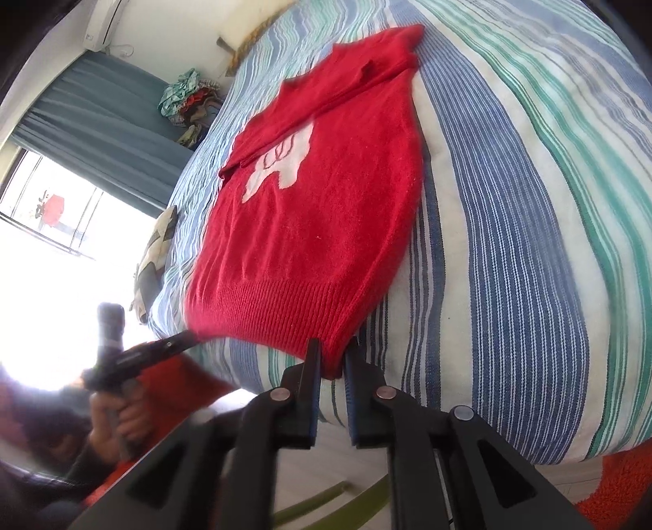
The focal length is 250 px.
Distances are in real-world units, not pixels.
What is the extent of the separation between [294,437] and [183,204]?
2.839ft

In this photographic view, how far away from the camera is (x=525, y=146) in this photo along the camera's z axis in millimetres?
91

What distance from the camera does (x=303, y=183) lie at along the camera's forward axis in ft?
0.713

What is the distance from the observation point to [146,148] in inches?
56.47

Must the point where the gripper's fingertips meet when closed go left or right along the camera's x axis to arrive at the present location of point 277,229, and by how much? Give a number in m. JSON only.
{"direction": "left", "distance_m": 0.044}

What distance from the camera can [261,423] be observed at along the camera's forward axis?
0.062m

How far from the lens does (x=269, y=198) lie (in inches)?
9.80

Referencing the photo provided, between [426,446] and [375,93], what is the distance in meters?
0.266

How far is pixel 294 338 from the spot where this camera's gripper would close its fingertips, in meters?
0.029

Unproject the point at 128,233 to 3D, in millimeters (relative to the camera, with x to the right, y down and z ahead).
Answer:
(-1695, -388, 1609)

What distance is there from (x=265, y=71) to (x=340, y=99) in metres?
1.065

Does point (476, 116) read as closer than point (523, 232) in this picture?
No

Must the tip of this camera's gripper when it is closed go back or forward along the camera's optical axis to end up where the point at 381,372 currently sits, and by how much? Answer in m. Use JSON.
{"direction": "back", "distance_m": 0.037}

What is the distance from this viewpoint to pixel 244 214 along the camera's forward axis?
27.3 centimetres

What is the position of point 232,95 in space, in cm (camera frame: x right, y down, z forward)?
(-50.8, -97.1, 99.5)

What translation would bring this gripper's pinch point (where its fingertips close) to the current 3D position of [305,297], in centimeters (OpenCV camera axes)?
(-1.5, -2.5, 2.2)

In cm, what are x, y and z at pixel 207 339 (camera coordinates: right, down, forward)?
(-13.1, 6.6, 24.6)

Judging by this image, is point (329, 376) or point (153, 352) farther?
point (153, 352)

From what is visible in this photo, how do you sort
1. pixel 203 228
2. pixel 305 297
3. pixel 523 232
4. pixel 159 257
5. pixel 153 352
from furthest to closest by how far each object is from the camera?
1. pixel 159 257
2. pixel 203 228
3. pixel 153 352
4. pixel 305 297
5. pixel 523 232

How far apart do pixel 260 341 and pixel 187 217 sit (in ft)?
1.881

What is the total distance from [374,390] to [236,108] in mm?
1155

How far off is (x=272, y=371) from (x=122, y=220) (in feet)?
7.401

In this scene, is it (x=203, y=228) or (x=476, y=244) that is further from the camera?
(x=203, y=228)

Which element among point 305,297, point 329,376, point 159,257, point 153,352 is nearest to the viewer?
point 329,376

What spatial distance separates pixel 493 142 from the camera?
10.6cm

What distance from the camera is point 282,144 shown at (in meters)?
0.285

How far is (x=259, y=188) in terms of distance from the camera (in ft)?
0.911
